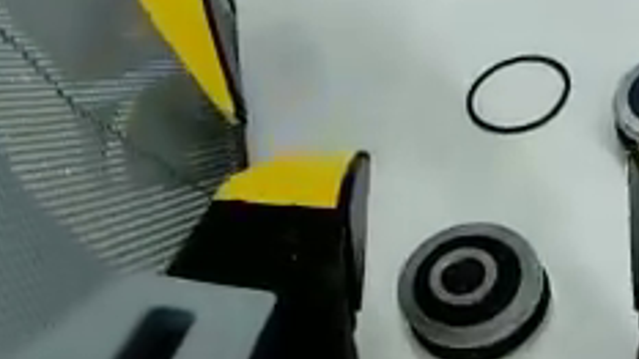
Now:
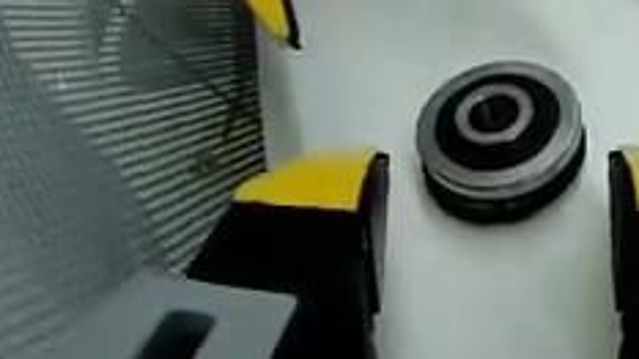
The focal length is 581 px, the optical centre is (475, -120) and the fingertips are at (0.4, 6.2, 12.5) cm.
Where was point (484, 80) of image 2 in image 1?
[453, 243]
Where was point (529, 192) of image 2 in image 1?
[498, 341]
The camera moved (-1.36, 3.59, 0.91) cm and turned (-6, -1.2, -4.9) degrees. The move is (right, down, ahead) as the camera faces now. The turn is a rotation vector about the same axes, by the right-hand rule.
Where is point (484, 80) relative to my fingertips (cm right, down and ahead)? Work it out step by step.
Match in image 1: (453, 243)
Lens distortion: too large to triangulate
Estimated depth ~ 14.6 cm
Right of the camera ~ 0.2 cm
Down from the camera ~ 5.3 cm
Offset = (right, down, depth) - fingertips = (0.2, 5.3, 14.6) - (0.4, 6.2, 12.5) = (-0.2, -0.9, 2.1) cm
Would the fingertips close on that exact spot? no
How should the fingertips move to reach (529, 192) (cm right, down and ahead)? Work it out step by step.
Match in image 1: (498, 341)
Lens distortion: too large to triangulate
Estimated depth ~ 11.7 cm
Right of the camera ~ 1.2 cm
Down from the camera ~ 7.1 cm
Offset = (right, down, depth) - fingertips = (1.2, 7.1, 11.7) - (0.4, 6.2, 12.5) = (0.8, 0.9, -0.8) cm
Would the fingertips close on that exact spot? yes
